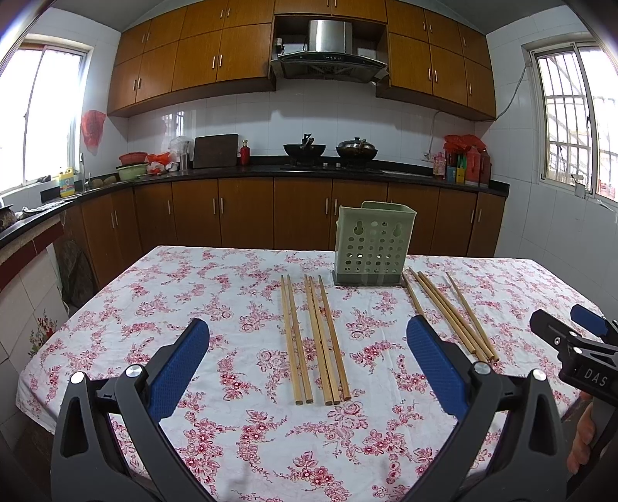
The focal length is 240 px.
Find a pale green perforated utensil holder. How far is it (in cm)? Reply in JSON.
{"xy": [374, 232], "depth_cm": 38.5}
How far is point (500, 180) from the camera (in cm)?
155.1
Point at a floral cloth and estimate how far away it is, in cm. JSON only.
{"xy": [236, 428], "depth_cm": 16.6}
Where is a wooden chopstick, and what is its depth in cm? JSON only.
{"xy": [323, 290], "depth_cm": 40.2}
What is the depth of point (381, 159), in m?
1.948
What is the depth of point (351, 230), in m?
0.383
